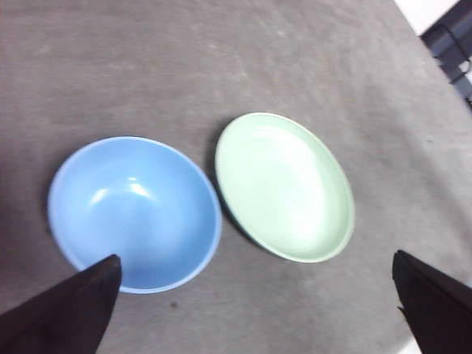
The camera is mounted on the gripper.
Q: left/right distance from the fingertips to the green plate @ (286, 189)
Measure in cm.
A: 3.4 centimetres to the right to line up with the green plate @ (286, 189).
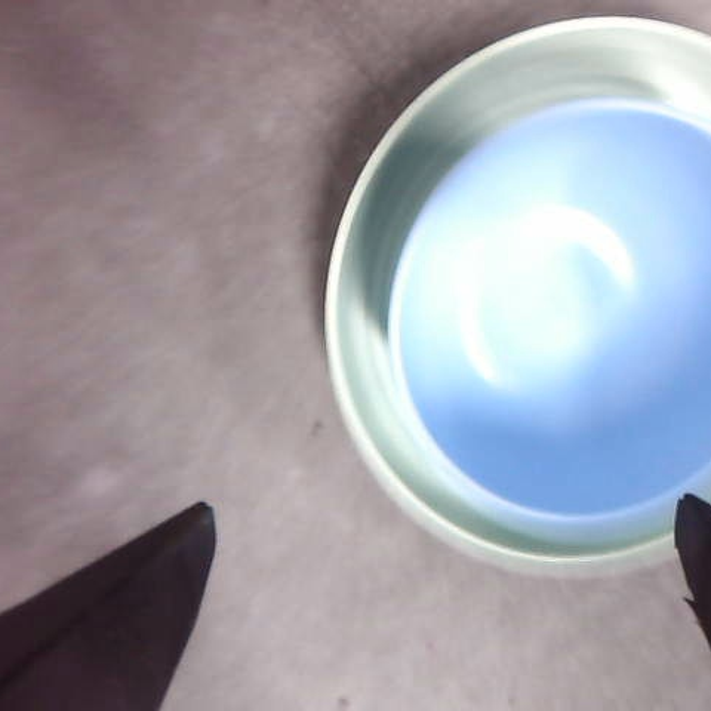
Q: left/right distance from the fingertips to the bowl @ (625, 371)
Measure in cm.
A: 6.8 centimetres to the right to line up with the bowl @ (625, 371).
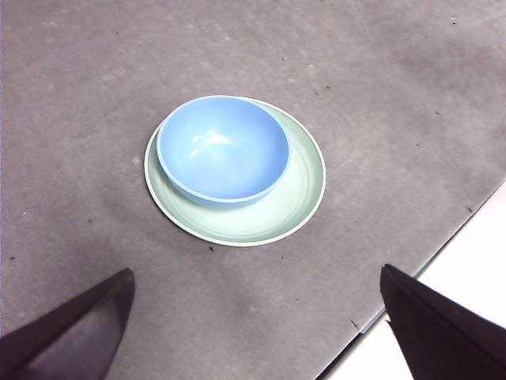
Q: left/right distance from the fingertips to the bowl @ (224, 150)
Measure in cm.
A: 4.2 centimetres to the left to line up with the bowl @ (224, 150).
